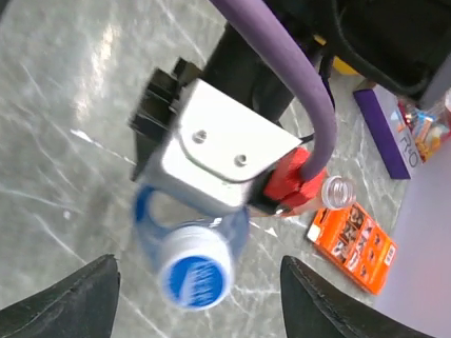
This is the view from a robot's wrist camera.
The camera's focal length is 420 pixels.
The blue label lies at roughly 0.17 m from the camera.
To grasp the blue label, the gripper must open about 0.02 m.
